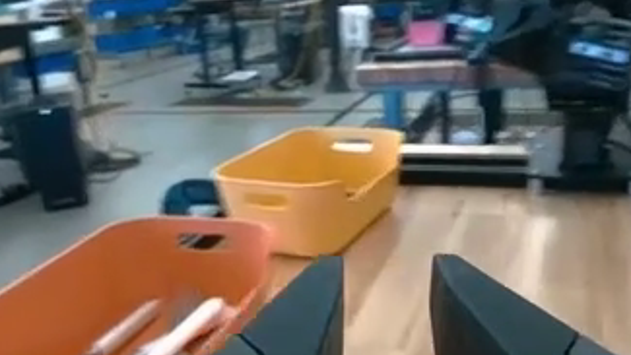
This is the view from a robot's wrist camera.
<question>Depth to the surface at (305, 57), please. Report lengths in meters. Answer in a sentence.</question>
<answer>Seen from the camera, the surface at (305, 57) lies at a depth of 5.78 m.</answer>
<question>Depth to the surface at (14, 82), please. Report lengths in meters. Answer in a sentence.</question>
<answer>Seen from the camera, the surface at (14, 82) lies at a depth of 4.22 m.</answer>
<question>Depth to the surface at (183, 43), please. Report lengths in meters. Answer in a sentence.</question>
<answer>Seen from the camera, the surface at (183, 43) lies at a depth of 6.00 m.</answer>
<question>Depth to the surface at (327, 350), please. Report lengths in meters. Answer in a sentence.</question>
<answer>Seen from the camera, the surface at (327, 350) lies at a depth of 0.07 m.</answer>
